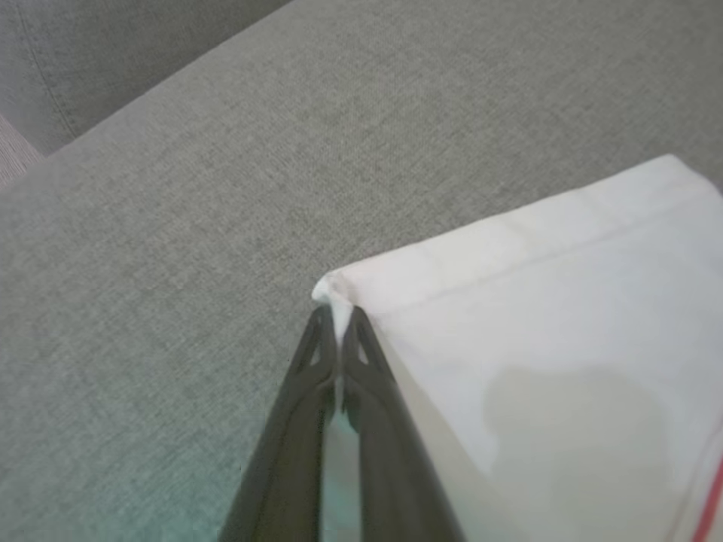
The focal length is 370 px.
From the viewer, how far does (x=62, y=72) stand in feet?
0.675

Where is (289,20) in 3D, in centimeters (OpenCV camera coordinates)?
(-2.9, -9.9, 14.6)

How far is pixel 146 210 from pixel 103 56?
0.163 m

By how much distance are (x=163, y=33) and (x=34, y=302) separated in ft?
0.627

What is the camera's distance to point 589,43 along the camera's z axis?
0.145 metres

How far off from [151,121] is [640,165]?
172 millimetres

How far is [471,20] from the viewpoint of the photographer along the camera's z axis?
146 mm

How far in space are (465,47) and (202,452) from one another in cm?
16.4

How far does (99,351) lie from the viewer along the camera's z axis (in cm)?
10.3

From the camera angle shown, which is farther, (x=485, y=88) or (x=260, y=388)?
(x=485, y=88)

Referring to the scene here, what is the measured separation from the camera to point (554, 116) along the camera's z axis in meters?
0.134

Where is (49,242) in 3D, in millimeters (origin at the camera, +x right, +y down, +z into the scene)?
(-103, -10, 114)

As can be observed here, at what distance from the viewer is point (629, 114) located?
0.448 feet

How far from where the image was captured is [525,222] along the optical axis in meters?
0.119

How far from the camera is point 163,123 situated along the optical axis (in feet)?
0.424

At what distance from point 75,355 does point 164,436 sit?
0.037 metres

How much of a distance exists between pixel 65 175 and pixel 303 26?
10.5 centimetres

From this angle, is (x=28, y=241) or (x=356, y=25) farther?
(x=356, y=25)

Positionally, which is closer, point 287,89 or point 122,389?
point 122,389

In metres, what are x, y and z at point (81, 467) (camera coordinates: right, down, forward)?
(-0.078, 0.055, 0.093)

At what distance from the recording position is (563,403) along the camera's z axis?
0.334 feet
